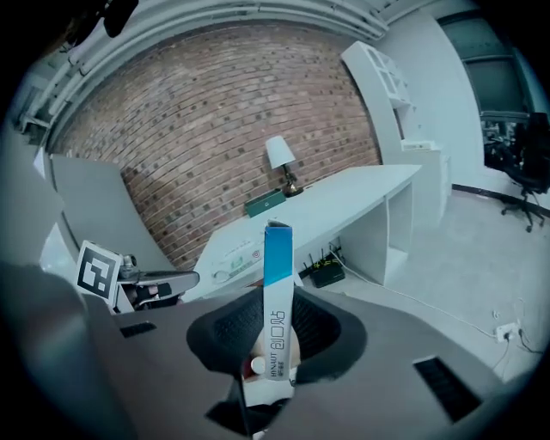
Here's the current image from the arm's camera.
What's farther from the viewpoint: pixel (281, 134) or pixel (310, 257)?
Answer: Pixel (310, 257).
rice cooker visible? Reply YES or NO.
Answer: NO.
